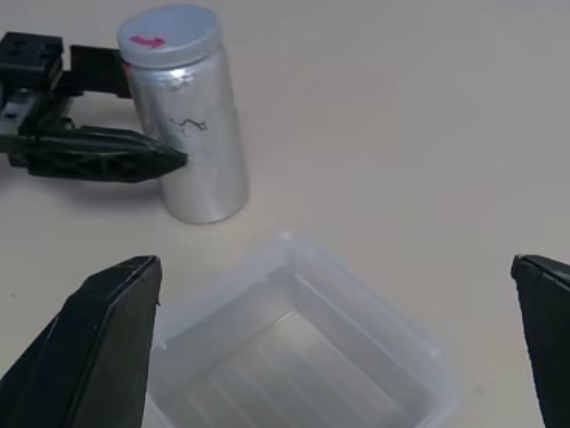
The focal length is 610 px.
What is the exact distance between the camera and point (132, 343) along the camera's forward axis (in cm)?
10.1

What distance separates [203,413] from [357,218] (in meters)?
0.144

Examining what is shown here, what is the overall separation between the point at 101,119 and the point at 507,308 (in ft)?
0.999

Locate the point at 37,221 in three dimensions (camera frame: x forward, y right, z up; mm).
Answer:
(389, -158, -5)

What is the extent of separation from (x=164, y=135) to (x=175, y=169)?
19mm

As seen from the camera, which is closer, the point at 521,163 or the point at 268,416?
the point at 268,416

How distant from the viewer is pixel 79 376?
8.0 centimetres

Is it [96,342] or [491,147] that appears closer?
[96,342]

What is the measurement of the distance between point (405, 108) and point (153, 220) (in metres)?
0.193

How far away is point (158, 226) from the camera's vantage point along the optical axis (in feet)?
1.222

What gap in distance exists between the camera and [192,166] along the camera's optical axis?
0.331 metres

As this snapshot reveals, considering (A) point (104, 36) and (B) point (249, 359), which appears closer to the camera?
(B) point (249, 359)

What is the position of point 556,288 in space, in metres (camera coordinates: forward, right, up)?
(0.105, 0.047, -0.013)

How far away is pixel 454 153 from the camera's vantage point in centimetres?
39.3

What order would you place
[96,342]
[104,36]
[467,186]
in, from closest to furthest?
[96,342] < [467,186] < [104,36]

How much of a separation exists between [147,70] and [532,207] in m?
0.223

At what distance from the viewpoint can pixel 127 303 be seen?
0.330 feet

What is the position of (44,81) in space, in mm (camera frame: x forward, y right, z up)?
(312, -122, 67)

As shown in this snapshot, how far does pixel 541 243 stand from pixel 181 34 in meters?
0.215

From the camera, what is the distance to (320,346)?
0.958ft

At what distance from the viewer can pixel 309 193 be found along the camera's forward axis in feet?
1.242

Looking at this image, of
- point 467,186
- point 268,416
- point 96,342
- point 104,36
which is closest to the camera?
point 96,342

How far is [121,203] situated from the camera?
394mm
